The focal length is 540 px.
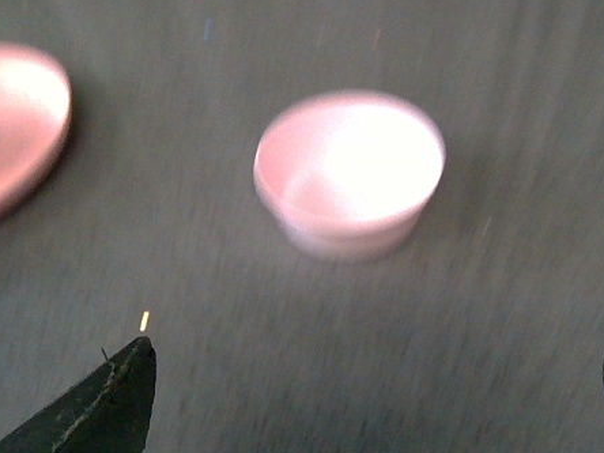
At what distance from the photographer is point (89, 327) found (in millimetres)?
325

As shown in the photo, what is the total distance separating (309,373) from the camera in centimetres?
29.3

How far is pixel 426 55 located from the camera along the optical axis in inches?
19.24

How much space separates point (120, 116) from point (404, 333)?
0.991 ft

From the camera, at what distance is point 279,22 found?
549mm

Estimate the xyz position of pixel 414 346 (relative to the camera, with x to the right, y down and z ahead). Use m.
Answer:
(0.063, 0.067, 0.298)

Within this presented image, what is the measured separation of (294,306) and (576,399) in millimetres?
160

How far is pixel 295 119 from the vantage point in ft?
1.222

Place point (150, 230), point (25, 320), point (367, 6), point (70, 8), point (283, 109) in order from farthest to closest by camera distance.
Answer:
point (70, 8) > point (367, 6) > point (283, 109) > point (150, 230) > point (25, 320)

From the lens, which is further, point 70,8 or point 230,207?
point 70,8

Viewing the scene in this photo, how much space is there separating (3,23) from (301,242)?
0.456 m

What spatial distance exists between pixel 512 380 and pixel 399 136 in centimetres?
17.5

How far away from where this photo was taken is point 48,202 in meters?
0.398

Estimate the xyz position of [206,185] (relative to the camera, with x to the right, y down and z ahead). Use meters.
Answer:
(-0.068, -0.029, 0.395)

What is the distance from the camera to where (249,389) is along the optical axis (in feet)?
0.951

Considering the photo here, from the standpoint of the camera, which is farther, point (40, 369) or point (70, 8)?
point (70, 8)

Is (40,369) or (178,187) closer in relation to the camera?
(40,369)

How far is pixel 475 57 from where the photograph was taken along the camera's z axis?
48.0cm

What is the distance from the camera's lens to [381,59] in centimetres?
48.9

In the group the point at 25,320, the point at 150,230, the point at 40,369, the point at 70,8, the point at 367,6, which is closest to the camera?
the point at 40,369

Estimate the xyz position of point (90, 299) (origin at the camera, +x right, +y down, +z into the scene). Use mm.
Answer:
(-129, 45, 338)

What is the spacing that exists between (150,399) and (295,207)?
276 millimetres

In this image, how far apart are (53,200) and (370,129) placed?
0.762 feet
